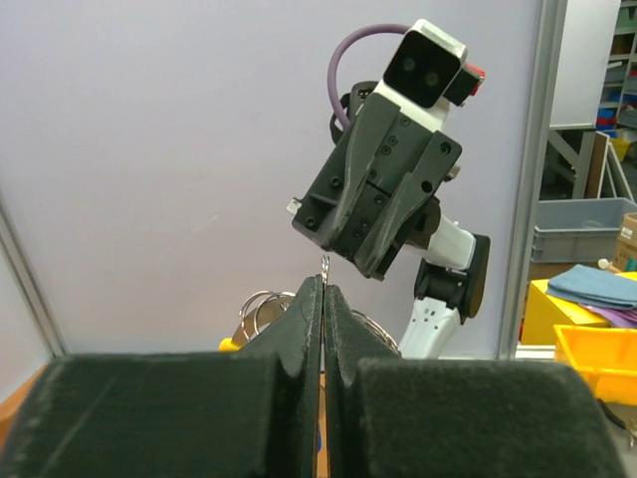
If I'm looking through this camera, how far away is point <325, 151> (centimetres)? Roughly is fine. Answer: 68
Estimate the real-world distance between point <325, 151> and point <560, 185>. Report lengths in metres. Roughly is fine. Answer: 4.21
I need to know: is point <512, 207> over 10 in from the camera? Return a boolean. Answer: True
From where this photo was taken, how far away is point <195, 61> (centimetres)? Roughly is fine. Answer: 64
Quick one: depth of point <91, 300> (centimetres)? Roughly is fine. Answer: 86
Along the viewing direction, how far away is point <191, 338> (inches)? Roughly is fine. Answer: 34
